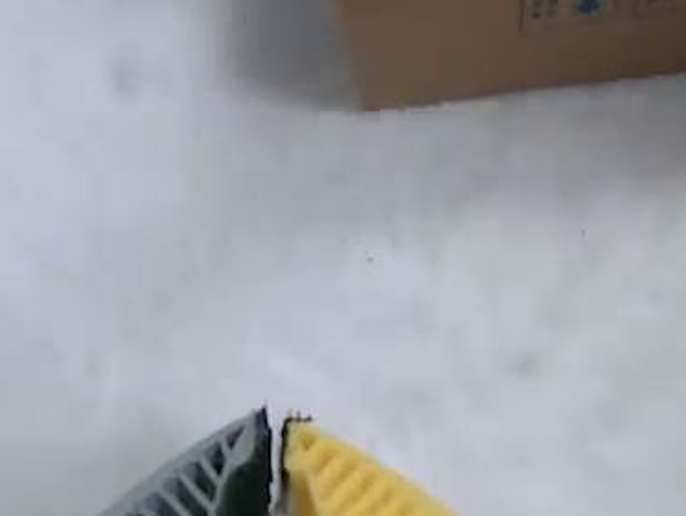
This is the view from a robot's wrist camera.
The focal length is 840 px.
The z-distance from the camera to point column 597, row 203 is 178 mm.
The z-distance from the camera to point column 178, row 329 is 188 mm.
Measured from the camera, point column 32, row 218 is 210 mm away.
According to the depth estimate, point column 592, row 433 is 159 mm from the camera.
